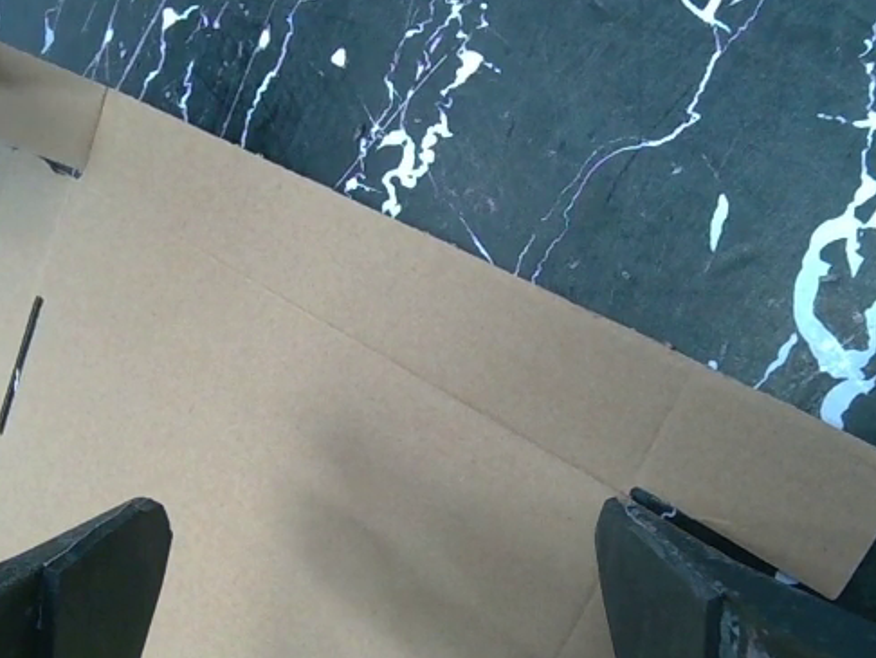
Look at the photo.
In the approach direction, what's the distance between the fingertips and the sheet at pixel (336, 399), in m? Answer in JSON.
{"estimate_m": 0.04}
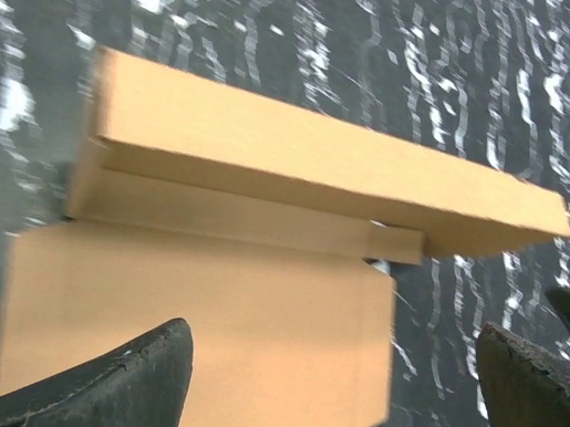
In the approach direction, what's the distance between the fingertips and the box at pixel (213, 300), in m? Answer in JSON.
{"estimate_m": 0.09}
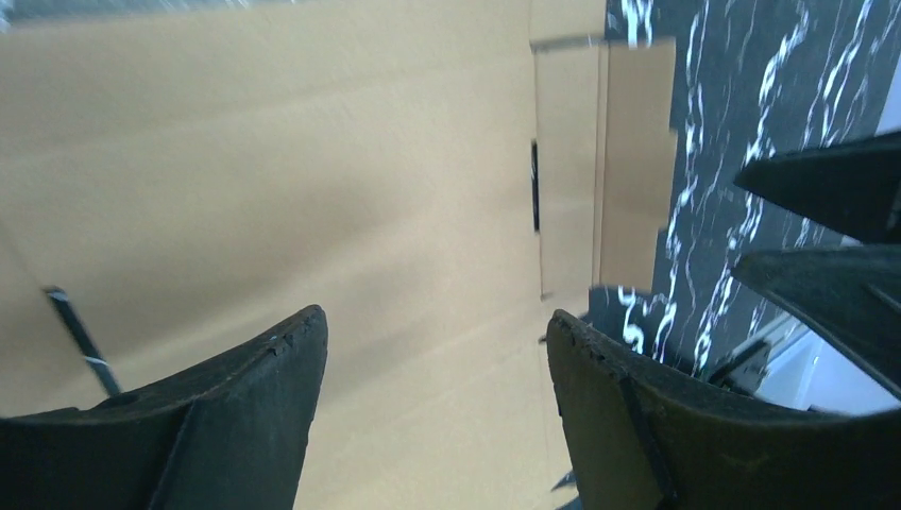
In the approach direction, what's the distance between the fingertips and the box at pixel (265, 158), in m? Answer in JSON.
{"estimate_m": 0.05}
